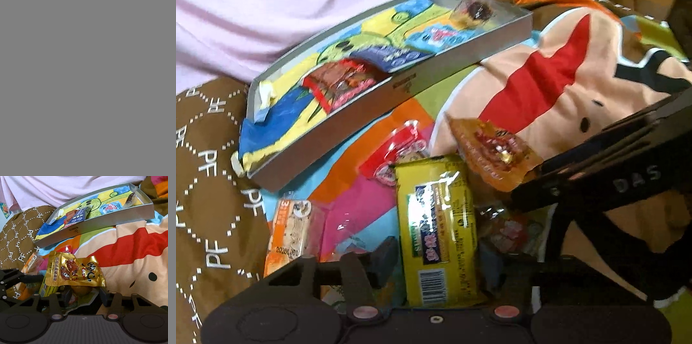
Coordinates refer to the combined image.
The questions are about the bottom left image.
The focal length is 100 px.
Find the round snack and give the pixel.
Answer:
(81, 290)

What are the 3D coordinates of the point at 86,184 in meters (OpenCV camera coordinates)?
(0.012, -0.337, 0.326)

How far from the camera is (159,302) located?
7.3 cm

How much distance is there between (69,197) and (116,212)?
1.072ft

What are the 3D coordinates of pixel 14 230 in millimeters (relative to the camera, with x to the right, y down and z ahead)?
(-341, -150, 362)

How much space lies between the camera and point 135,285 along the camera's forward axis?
0.109 meters

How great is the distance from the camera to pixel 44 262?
0.255 meters

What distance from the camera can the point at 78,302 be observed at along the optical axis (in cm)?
16.0

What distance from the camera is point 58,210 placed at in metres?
0.408

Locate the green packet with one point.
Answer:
(80, 301)

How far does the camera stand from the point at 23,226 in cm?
33.8

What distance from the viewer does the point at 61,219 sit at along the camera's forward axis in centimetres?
36.5

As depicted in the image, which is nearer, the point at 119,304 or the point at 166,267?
the point at 119,304

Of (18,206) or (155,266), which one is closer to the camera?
(155,266)

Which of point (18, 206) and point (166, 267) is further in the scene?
point (18, 206)

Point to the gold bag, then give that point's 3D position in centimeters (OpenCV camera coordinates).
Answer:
(76, 271), at (-1.0, 1.6, 13.2)

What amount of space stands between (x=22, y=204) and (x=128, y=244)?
62.3 cm

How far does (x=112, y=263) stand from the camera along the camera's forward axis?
0.538ft

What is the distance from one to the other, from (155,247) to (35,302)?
0.182m

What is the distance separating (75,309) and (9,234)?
467 millimetres
